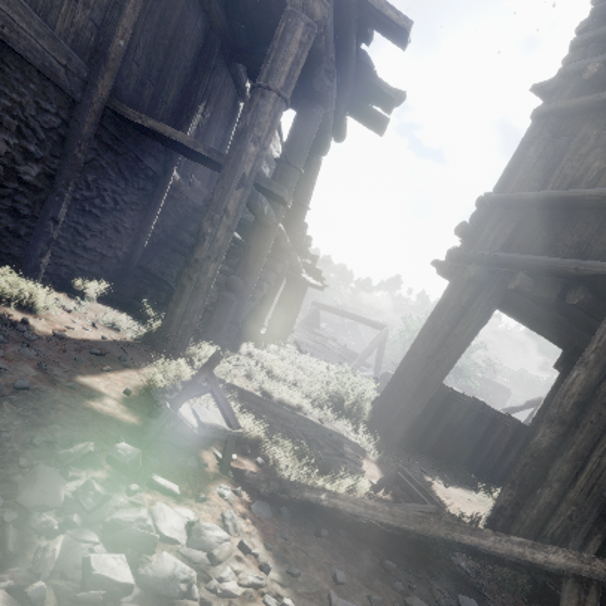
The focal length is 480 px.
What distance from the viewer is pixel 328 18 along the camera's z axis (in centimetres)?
629

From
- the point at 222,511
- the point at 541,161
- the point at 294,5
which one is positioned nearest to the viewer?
the point at 222,511

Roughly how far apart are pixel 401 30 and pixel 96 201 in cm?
454

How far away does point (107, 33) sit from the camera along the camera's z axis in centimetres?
588

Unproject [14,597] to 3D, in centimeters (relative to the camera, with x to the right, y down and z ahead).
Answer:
(-111, 113, 156)

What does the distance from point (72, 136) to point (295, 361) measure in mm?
7950

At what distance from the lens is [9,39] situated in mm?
4427

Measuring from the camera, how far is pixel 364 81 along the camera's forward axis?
8.69 metres

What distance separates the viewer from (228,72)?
9744mm

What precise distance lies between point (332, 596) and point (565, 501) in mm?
3265

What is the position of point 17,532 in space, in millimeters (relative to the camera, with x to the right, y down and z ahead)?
(-1226, 982, 1785)

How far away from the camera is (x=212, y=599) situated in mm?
1932

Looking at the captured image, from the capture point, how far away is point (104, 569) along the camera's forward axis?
5.70ft

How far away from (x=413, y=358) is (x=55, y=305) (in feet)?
16.6

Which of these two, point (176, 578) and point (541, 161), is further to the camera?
point (541, 161)

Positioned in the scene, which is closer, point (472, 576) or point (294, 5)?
point (472, 576)

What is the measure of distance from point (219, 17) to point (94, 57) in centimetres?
311

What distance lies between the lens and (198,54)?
821 centimetres

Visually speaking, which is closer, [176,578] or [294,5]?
[176,578]

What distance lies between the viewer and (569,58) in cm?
774

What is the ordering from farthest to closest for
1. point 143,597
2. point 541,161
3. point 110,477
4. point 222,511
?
1. point 541,161
2. point 222,511
3. point 110,477
4. point 143,597

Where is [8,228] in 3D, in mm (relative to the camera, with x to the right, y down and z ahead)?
(-3431, -848, 5259)

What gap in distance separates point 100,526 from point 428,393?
5.52 m
